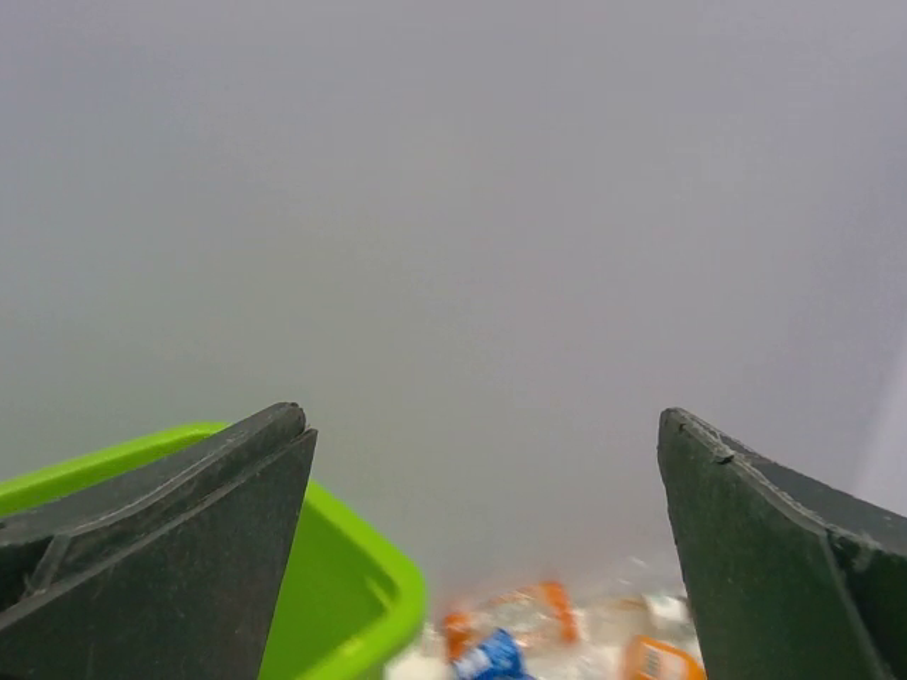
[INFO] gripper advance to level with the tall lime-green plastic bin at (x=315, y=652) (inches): 1.3
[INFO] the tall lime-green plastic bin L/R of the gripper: left
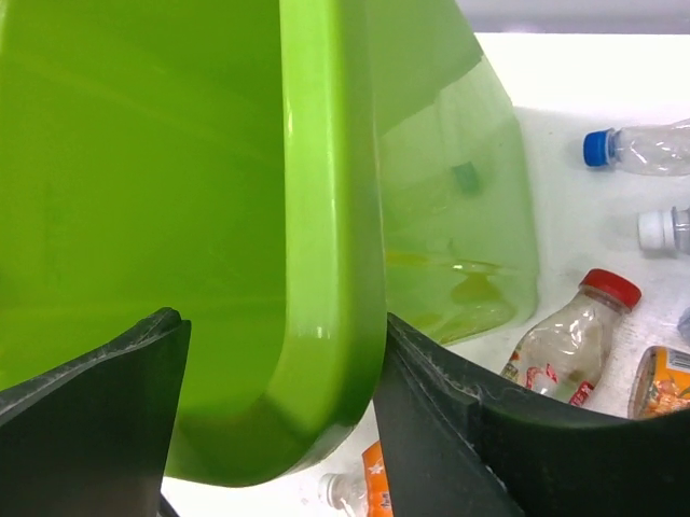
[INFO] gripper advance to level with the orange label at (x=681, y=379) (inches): 2.0
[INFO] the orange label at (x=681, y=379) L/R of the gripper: right
